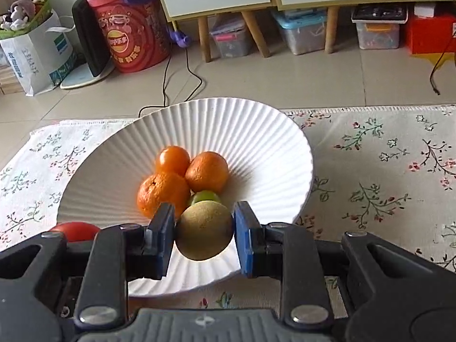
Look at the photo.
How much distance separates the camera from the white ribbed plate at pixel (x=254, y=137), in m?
Its depth is about 0.31 m.
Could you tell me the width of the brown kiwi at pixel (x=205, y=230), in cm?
About 2 cm, judging by the image.
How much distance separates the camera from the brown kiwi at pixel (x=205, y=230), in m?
About 0.13 m.
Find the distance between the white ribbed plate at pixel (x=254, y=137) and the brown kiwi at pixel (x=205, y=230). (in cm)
It comes to 18 cm.
